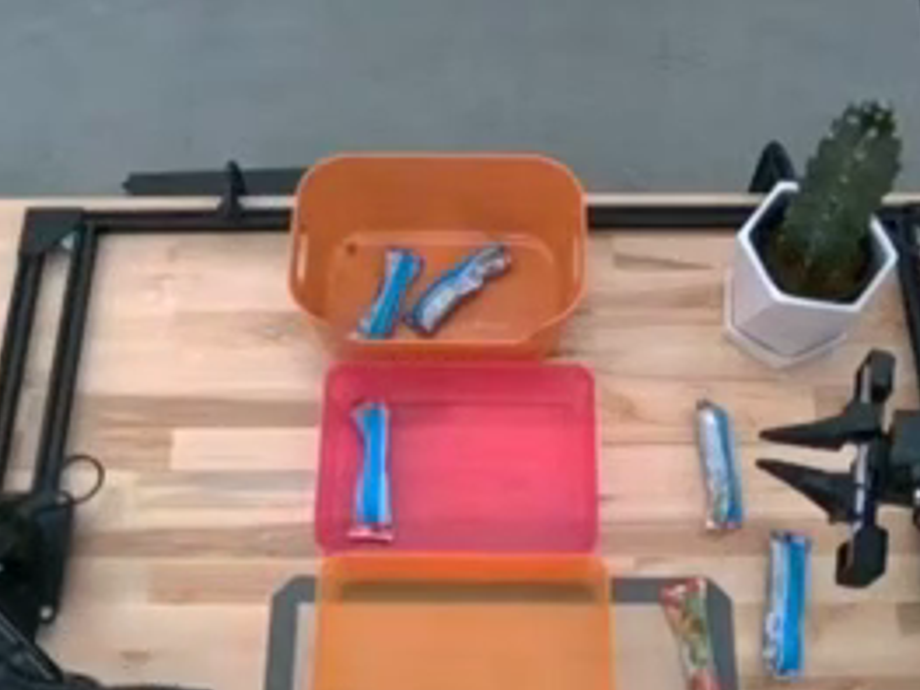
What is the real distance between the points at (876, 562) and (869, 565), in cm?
0.7
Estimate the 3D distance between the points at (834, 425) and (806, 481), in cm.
5.1
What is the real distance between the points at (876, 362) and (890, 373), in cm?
1.3
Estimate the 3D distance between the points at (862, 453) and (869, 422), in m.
0.027
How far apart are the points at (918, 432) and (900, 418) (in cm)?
1.6
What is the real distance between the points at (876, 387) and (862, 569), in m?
0.145
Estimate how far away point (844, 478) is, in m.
0.859
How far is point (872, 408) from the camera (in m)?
0.883
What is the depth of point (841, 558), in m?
0.890
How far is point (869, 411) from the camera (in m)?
0.882
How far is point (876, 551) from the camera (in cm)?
83.6
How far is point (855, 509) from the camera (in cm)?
86.8
